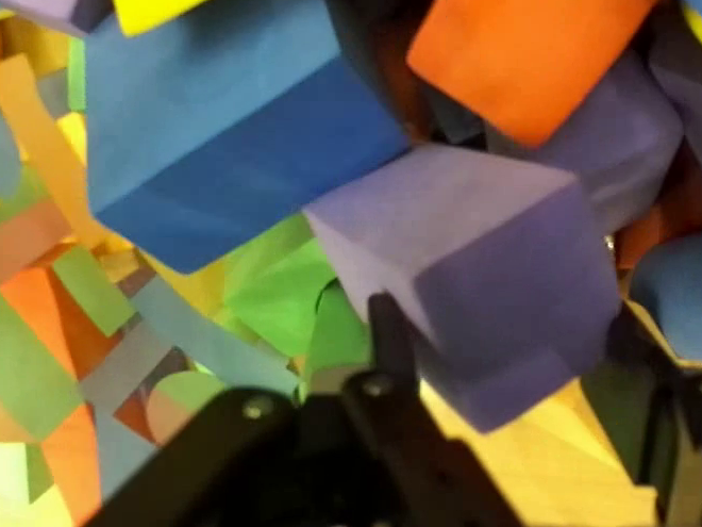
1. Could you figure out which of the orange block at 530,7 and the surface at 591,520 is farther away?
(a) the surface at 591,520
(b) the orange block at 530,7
a
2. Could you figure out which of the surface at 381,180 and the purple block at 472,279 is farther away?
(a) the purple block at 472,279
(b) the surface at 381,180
b
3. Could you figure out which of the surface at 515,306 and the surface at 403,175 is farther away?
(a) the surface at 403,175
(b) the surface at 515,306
a
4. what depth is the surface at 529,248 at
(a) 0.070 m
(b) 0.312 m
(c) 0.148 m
c
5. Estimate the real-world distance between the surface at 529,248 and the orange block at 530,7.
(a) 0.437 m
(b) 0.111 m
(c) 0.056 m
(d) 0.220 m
c
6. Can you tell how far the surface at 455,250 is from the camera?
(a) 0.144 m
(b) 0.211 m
a
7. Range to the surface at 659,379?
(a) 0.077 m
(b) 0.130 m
b
